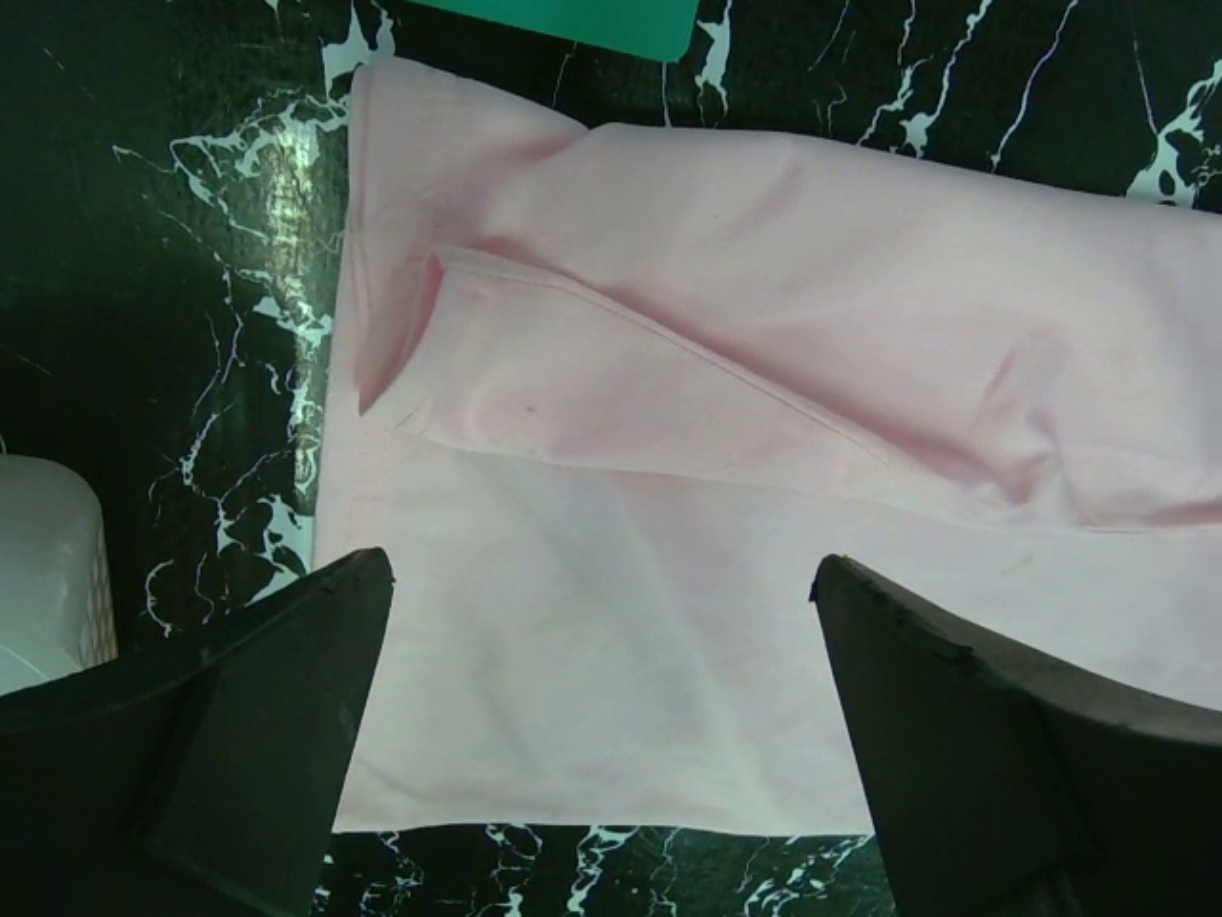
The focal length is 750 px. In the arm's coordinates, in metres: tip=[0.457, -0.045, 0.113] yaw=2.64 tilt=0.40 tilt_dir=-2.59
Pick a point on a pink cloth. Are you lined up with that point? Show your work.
Pink cloth: at (652, 371)
Going straight down, the gripper lands at: (544, 377)
Error right in the image ~ 0.034 m
Error up in the image ~ -0.001 m
Image right, in the arm's axes = (cos(yaw), sin(yaw)) = (cos(2.64), sin(2.64)) = (-0.877, 0.481)
Image up, in the arm's axes = (-sin(yaw), cos(yaw)) = (-0.481, -0.877)
Move = error right * image right + error up * image up = 0.034 * (-0.877, 0.481) + (-0.001) * (-0.481, -0.877) = (-0.029, 0.017) m
New position = tip + move = (0.457, -0.045) + (-0.029, 0.017) = (0.428, -0.028) m
Distance to move = sqrt((-0.029)**2 + 0.017**2) = 0.034 m
Lined up (within 0.02 m)? 0.034 >= 0.02, so no
